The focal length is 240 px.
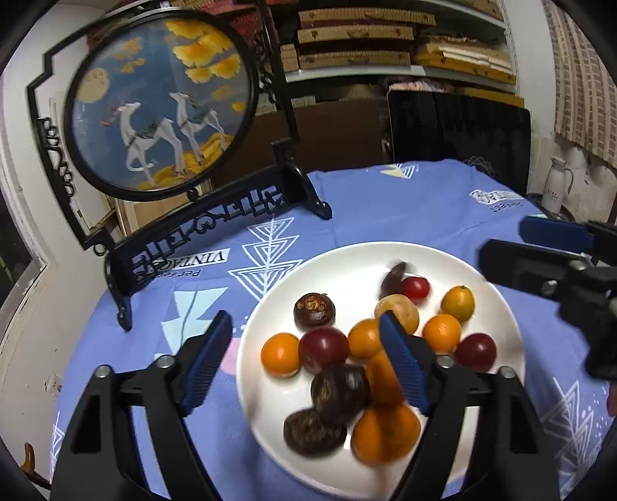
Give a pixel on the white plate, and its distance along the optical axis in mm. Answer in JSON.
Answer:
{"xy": [498, 308], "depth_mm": 169}

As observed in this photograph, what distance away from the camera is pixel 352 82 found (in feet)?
2.93

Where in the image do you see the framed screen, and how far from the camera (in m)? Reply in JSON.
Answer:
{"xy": [162, 104], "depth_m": 0.235}

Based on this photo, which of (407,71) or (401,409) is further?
(407,71)

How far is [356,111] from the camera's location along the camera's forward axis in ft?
2.99

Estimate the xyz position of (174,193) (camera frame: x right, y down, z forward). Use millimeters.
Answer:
(-192, -88, 303)

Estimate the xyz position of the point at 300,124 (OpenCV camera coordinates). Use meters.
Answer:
(-0.020, -0.577, 0.950)

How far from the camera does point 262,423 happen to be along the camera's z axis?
5.39 inches

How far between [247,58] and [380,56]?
0.88 m

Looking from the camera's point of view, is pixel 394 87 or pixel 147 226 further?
pixel 394 87

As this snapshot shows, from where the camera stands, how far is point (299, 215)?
1.383ft

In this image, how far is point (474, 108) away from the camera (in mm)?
757

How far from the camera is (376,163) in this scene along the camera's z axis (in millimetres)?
1044

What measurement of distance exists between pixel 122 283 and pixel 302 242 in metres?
0.30

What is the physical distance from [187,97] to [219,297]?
11.24 inches

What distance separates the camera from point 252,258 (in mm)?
344

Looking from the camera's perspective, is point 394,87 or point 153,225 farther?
point 394,87

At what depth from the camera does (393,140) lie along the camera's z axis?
910 mm

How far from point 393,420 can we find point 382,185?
434mm
